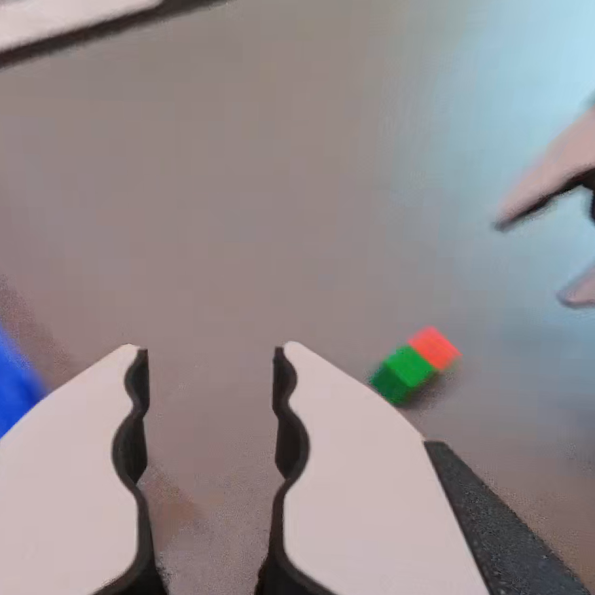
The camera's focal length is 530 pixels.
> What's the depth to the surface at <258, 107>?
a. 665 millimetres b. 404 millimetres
b
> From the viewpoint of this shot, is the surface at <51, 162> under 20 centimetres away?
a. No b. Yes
a
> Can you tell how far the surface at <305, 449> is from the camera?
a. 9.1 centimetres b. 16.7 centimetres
a
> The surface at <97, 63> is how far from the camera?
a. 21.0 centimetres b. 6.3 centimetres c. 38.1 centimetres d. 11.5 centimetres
c
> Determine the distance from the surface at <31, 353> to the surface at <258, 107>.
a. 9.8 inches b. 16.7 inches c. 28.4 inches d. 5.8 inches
a
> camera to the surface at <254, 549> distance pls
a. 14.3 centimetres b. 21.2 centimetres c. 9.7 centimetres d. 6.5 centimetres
b
